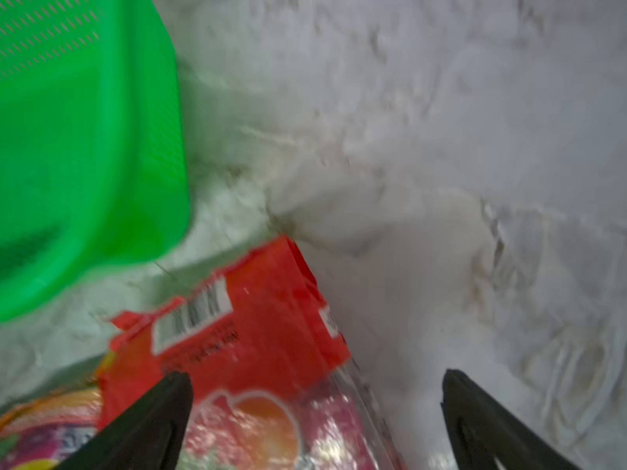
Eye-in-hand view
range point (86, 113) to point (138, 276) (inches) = 6.2
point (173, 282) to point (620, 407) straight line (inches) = 10.8
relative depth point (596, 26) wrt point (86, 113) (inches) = -2.7
